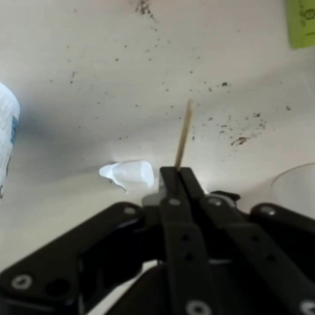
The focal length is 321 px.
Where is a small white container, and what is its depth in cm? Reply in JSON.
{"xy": [131, 174], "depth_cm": 28.8}
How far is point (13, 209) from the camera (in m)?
0.401
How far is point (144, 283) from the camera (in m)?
0.088
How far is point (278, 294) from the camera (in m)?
0.073
